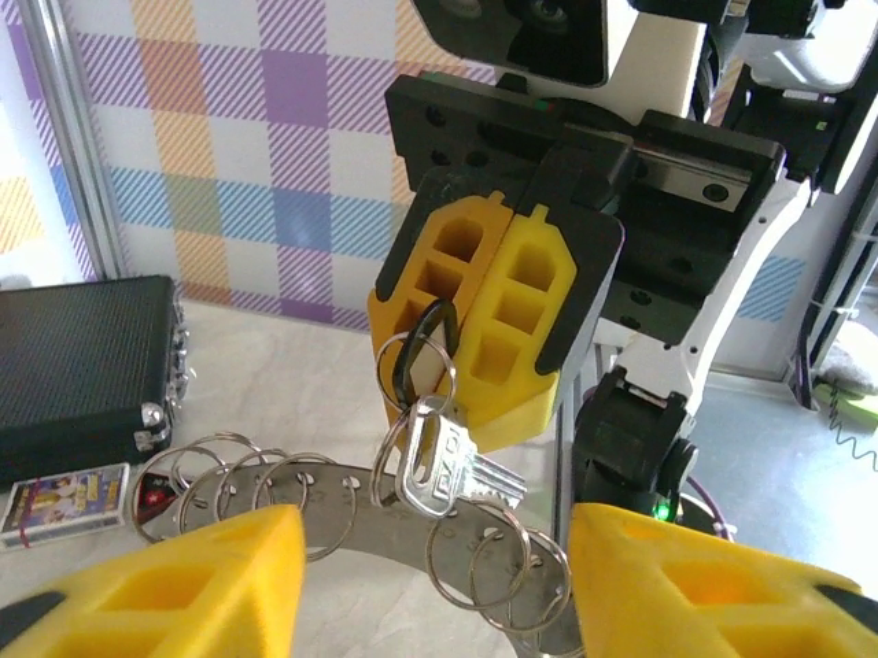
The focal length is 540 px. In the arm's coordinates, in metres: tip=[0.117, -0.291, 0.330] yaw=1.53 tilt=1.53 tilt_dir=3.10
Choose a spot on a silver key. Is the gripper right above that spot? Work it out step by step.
Silver key: at (450, 469)
Going straight down, the gripper lands: below the image
Offset right in the image ~ 0.004 m
Offset up in the image ~ 0.027 m
Image right, in the arm's axes = (cos(yaw), sin(yaw)) = (cos(1.53), sin(1.53)) = (0.041, 0.999)
Image up, in the arm's axes = (-sin(yaw), cos(yaw)) = (-0.999, 0.041)
Move = offset right * image right + offset up * image up = 0.004 * (0.041, 0.999) + 0.027 * (-0.999, 0.041) = (-0.027, 0.005) m
Goal = tip + move = (0.117, -0.291) + (-0.027, 0.005) = (0.090, -0.286) m
Length of the move = sqrt((-0.027)**2 + 0.005**2) = 0.027 m
Lined up (within 0.02 m)? 0.027 >= 0.02, so no
